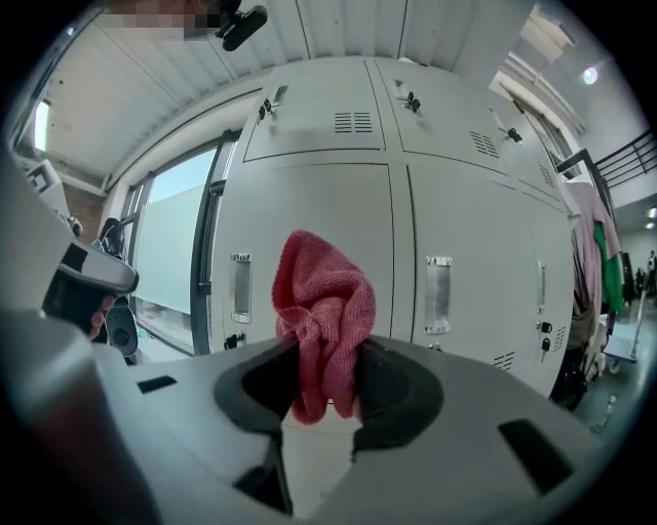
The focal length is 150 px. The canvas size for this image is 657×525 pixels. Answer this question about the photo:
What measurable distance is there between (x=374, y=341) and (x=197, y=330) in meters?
1.525

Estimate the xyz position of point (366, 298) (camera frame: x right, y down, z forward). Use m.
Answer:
(0.025, 0.026, 0.097)

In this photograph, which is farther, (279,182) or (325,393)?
(279,182)

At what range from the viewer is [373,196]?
0.687 feet

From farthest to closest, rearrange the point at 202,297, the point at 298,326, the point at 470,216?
the point at 202,297 → the point at 470,216 → the point at 298,326

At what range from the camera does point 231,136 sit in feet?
3.917

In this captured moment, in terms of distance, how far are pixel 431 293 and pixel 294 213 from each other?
8.84 inches

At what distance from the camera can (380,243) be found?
0.659ft

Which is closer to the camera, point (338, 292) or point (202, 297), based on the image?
point (338, 292)

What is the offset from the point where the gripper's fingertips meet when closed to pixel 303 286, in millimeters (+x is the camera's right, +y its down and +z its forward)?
(-11, -34, 2)

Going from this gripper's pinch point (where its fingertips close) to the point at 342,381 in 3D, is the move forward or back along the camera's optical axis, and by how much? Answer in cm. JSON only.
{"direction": "back", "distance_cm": 2.4}

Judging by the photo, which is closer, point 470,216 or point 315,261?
point 315,261

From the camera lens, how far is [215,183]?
43.32 inches

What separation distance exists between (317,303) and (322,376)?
5.0cm

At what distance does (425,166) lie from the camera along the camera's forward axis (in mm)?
205

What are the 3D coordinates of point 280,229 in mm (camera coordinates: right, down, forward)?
(-69, -44, 220)

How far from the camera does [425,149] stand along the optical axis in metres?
0.209

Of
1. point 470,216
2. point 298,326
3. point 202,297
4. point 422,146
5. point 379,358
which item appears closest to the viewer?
point 379,358

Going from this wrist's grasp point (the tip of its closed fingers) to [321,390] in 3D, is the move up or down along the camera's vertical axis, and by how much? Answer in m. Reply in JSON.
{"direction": "down", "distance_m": 0.037}

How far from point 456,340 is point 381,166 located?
0.286m

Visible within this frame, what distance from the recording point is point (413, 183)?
0.672 feet

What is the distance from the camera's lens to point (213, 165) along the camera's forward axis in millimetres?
1113

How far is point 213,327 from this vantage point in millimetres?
220

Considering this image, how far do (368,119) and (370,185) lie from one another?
15.5cm

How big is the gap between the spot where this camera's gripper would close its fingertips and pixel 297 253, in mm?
60

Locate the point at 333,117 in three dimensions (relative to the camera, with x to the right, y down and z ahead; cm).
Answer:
(1.0, -27.4, 23.7)

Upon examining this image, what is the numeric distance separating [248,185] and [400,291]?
0.965 ft
